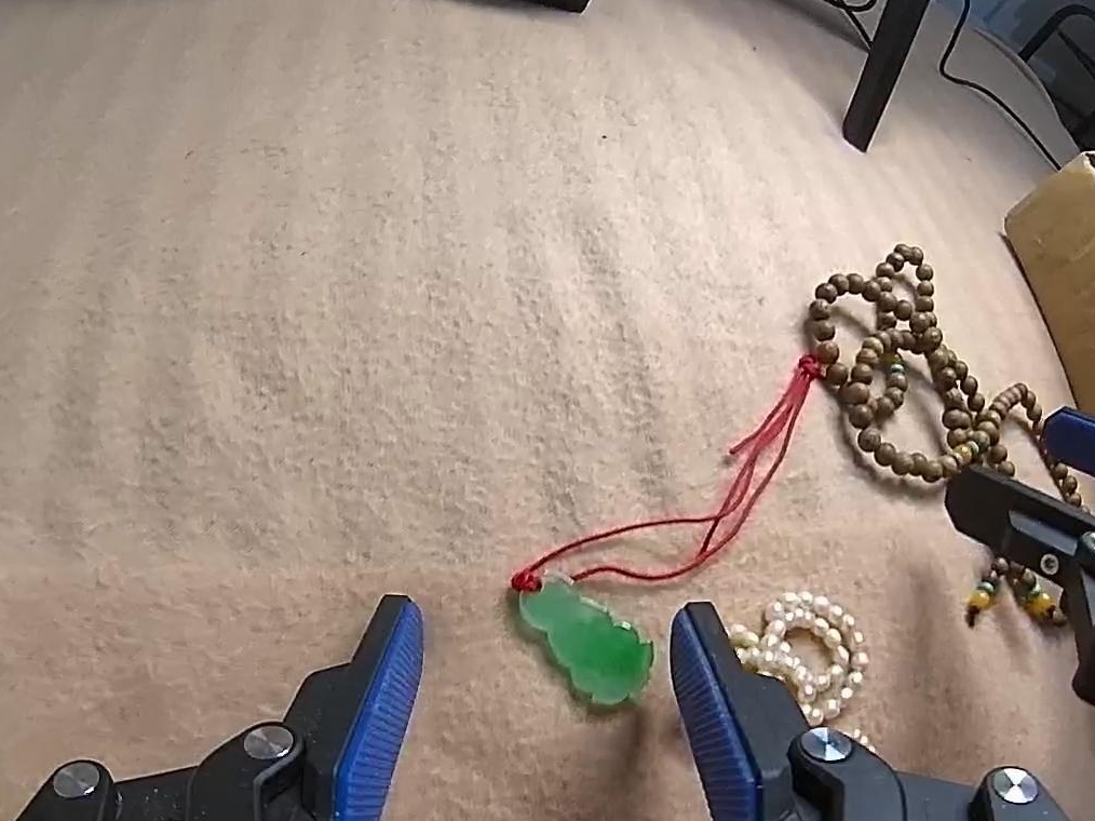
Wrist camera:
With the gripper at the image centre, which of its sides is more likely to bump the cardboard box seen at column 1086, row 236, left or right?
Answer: Right
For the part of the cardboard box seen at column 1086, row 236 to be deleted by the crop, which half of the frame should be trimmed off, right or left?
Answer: Right
